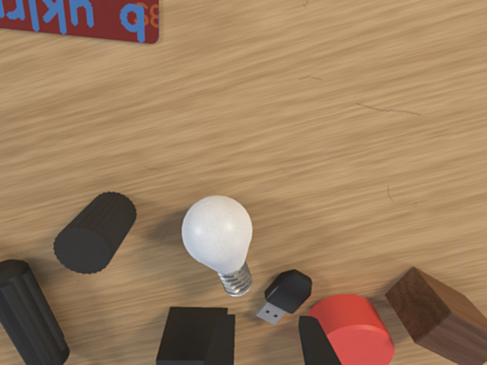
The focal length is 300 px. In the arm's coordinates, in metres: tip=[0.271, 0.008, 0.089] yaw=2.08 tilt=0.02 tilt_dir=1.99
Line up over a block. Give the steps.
Block: at (187, 334)
Where the gripper would land: (257, 238)
Gap right in the picture ~ -0.034 m
Gap up in the picture ~ -0.044 m
Picture right, in the arm's axes = (cos(yaw), sin(yaw)) = (cos(2.08), sin(2.08)) = (-0.487, 0.873)
Picture up, in the arm's axes = (-sin(yaw), cos(yaw)) = (-0.873, -0.487)
Move = gap right * picture right + gap up * picture up = -0.034 * (-0.487, 0.873) + (-0.044) * (-0.873, -0.487) = (0.055, -0.008) m
Goal = tip + move = (0.271, 0.008) + (0.055, -0.008) = (0.326, 0.000) m
Distance to move = sqrt(0.055**2 + (-0.008)**2) = 0.056 m
Lined up before the move (within 0.02 m)? 0.056 >= 0.02, so no
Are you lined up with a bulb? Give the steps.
Bulb: at (220, 240)
Where the gripper would land: (257, 238)
Gap right in the picture ~ -0.018 m
Gap up in the picture ~ 0.018 m
Picture right, in the arm's axes = (cos(yaw), sin(yaw)) = (cos(2.08), sin(2.08)) = (-0.487, 0.873)
Picture up, in the arm's axes = (-sin(yaw), cos(yaw)) = (-0.873, -0.487)
Move = gap right * picture right + gap up * picture up = -0.018 * (-0.487, 0.873) + 0.018 * (-0.873, -0.487) = (-0.007, -0.024) m
Goal = tip + move = (0.271, 0.008) + (-0.007, -0.024) = (0.264, -0.016) m
Distance to move = sqrt((-0.007)**2 + (-0.024)**2) = 0.025 m
Lined up (within 0.02 m)? 0.025 >= 0.02, so no
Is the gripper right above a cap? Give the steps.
Cap: at (95, 233)
Where the gripper would land: (257, 238)
Gap right in the picture ~ -0.061 m
Gap up in the picture ~ 0.022 m
Picture right, in the arm's axes = (cos(yaw), sin(yaw)) = (cos(2.08), sin(2.08)) = (-0.487, 0.873)
Picture up, in the arm's axes = (-sin(yaw), cos(yaw)) = (-0.873, -0.487)
Move = gap right * picture right + gap up * picture up = -0.061 * (-0.487, 0.873) + 0.022 * (-0.873, -0.487) = (0.011, -0.064) m
Goal = tip + move = (0.271, 0.008) + (0.011, -0.064) = (0.282, -0.056) m
Distance to move = sqrt(0.011**2 + (-0.064)**2) = 0.065 m
Lined up (within 0.02 m)? 0.065 >= 0.02, so no
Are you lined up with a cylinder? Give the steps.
Cylinder: at (354, 330)
Where the gripper would land: (257, 238)
Gap right in the picture ~ 0.045 m
Gap up in the picture ~ -0.035 m
Picture right, in the arm's axes = (cos(yaw), sin(yaw)) = (cos(2.08), sin(2.08)) = (-0.487, 0.873)
Picture up, in the arm's axes = (-sin(yaw), cos(yaw)) = (-0.873, -0.487)
Move = gap right * picture right + gap up * picture up = 0.045 * (-0.487, 0.873) + (-0.035) * (-0.873, -0.487) = (0.009, 0.056) m
Goal = tip + move = (0.271, 0.008) + (0.009, 0.056) = (0.280, 0.064) m
Distance to move = sqrt(0.009**2 + 0.056**2) = 0.057 m
Lined up (within 0.02 m)? 0.057 >= 0.02, so no
